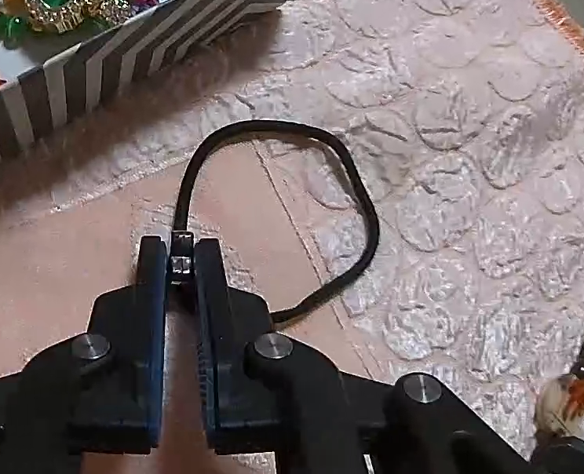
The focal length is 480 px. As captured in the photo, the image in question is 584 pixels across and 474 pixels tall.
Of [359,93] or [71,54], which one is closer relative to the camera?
[71,54]

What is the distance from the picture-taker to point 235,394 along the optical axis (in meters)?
0.079

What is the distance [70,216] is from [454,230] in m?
0.123

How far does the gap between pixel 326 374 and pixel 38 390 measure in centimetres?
4.7

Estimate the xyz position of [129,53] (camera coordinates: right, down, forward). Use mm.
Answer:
(-41, -47, 112)

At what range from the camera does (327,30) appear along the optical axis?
6.56 inches

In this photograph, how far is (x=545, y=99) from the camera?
0.202 metres

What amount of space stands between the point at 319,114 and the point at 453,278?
71mm

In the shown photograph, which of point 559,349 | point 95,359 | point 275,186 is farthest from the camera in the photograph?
point 559,349

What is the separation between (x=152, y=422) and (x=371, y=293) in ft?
0.287

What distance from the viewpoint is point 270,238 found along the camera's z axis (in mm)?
138

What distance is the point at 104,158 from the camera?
0.417ft

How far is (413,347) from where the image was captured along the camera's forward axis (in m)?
0.146

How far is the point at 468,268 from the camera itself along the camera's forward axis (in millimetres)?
161

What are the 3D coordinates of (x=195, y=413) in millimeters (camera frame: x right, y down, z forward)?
(-23, 47, 120)

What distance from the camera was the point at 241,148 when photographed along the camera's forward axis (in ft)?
0.467

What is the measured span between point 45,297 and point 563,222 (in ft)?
0.638

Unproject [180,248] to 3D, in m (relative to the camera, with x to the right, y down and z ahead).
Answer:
(-0.028, 0.003, 0.121)

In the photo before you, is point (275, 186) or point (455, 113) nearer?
point (275, 186)

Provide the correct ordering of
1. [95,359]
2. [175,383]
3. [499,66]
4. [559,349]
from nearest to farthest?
[95,359]
[175,383]
[559,349]
[499,66]

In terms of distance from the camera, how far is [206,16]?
0.409 ft

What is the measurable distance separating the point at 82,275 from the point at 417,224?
0.342 feet

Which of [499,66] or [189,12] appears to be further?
[499,66]
